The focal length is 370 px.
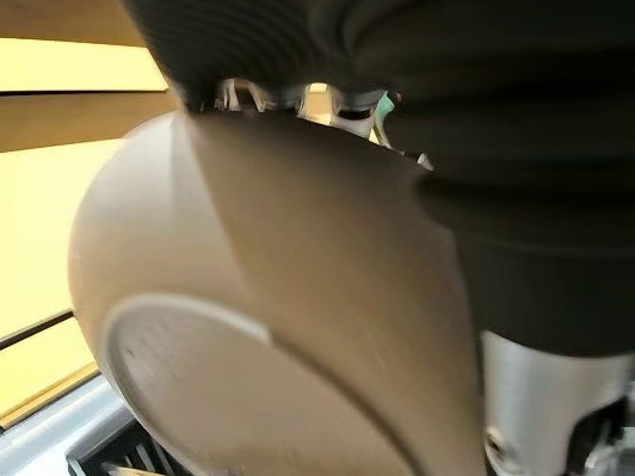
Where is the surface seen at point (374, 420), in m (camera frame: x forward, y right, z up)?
(0.087, 0.014, -0.044)

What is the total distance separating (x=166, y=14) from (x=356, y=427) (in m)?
0.098

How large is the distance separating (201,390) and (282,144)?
8.1 cm

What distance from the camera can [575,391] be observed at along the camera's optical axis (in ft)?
0.199

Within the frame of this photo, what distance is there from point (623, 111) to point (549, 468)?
0.065 meters

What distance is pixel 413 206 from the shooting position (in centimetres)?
8.2

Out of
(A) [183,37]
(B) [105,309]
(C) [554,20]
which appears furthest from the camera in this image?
(B) [105,309]

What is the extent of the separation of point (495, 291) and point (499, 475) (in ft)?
0.147

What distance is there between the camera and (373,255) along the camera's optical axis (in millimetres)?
83

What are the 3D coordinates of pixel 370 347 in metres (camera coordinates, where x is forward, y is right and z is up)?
(0.084, 0.012, -0.025)

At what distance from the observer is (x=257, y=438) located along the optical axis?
4.53 inches

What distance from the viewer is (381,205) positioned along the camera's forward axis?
8.3 cm

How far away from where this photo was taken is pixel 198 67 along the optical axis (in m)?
0.085

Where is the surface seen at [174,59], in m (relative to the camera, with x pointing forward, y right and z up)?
(0.084, -0.031, 0.038)

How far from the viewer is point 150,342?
11.5 cm

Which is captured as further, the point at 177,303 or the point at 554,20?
the point at 177,303

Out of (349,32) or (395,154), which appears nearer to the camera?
(349,32)

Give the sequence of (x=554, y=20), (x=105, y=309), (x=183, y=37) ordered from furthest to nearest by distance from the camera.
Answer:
1. (x=105, y=309)
2. (x=183, y=37)
3. (x=554, y=20)

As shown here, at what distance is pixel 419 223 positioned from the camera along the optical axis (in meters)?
0.082

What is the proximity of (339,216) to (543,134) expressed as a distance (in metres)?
0.043

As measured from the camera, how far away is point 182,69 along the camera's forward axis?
0.285 ft

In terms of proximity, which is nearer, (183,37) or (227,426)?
(183,37)

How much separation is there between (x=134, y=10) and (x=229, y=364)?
8.4cm
